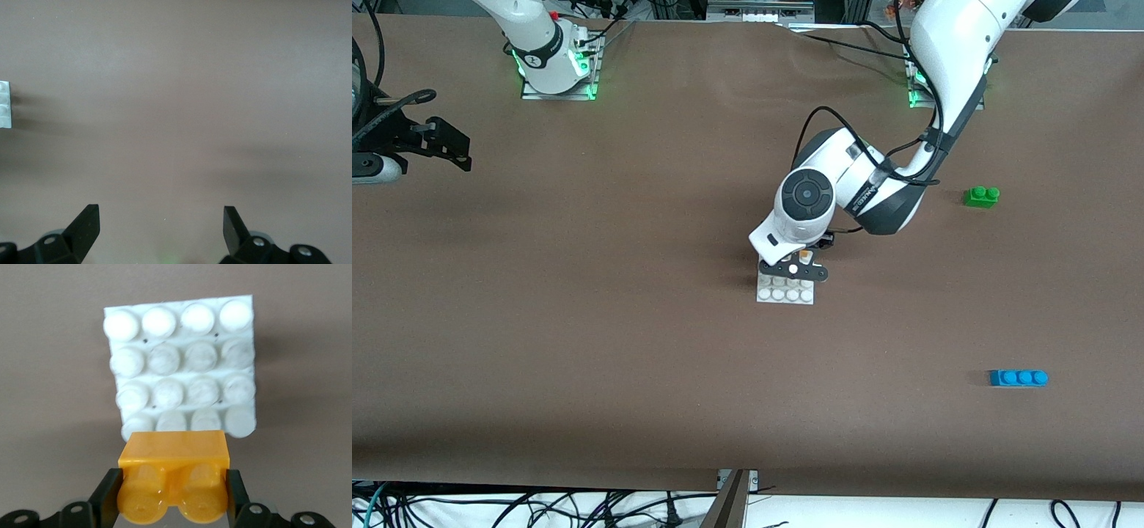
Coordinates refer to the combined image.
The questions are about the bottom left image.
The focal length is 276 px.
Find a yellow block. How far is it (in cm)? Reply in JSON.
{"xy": [173, 473], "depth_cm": 15.2}
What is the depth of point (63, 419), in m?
0.273
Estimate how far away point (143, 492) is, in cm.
13.8
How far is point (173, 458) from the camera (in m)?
0.152
